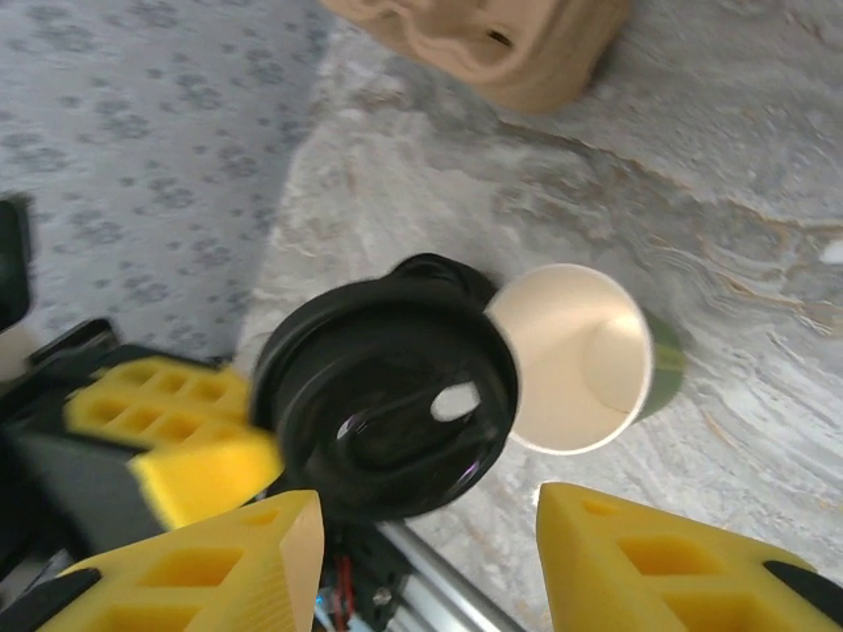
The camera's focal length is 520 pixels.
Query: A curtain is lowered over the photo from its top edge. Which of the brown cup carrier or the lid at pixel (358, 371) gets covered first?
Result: The brown cup carrier.
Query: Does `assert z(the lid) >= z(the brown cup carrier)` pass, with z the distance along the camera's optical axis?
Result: No.
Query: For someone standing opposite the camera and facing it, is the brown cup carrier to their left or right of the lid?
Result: Left.
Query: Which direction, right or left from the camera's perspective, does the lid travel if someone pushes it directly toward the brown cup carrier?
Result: Right.
